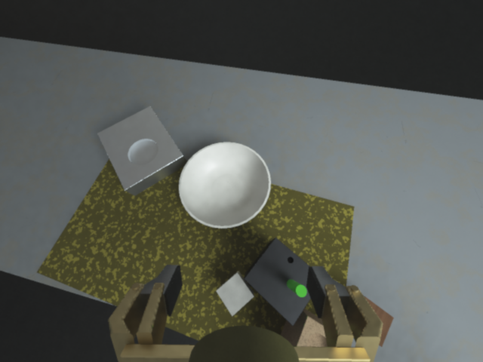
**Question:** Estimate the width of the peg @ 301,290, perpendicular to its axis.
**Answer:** 1.0 cm

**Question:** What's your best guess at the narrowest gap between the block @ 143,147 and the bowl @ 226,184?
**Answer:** 2.4 cm

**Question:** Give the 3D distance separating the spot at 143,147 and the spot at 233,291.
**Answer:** 28.6 cm

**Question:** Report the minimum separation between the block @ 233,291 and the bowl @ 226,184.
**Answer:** 6.0 cm

